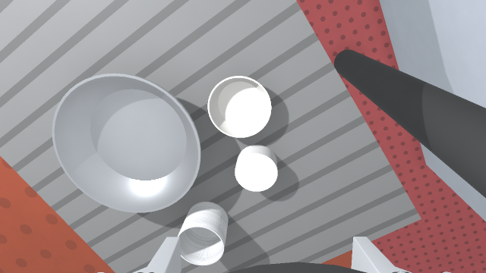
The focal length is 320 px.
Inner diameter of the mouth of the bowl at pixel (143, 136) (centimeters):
13.5
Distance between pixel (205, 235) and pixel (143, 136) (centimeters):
13.4
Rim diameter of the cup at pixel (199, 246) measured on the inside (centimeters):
4.7
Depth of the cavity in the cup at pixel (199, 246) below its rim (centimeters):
4.1
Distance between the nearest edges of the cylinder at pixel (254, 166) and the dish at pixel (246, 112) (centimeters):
1.6
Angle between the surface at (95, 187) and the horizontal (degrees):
66
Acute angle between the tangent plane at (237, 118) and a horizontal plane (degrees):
0
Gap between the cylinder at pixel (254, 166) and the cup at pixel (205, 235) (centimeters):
4.6
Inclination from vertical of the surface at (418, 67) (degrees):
0
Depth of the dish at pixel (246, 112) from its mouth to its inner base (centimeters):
1.4
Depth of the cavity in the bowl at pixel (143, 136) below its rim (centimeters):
3.0
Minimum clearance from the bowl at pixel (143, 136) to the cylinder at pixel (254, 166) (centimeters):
3.6
